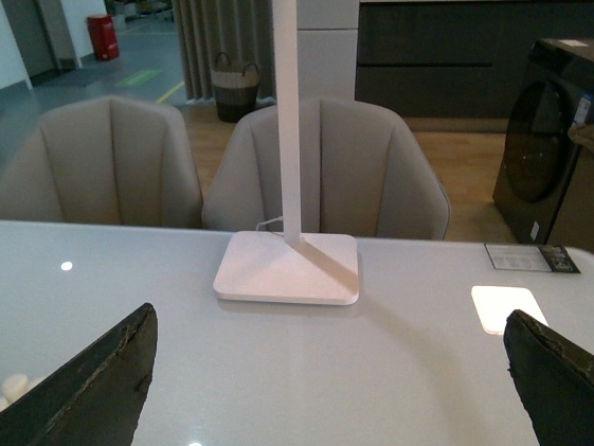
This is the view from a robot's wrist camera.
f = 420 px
The surface at (x=379, y=293) sits 0.65m from the camera.
The straight-line distance between the surface at (x=109, y=118) and the surface at (x=529, y=404) is 1.04m.
The camera sees the surface at (x=171, y=200) at a depth of 0.95m.
The range from the camera to the surface at (x=529, y=404) is 0.09m.
Between the surface at (x=413, y=172) and the surface at (x=309, y=329), the greater distance from the camera belongs to the surface at (x=413, y=172).
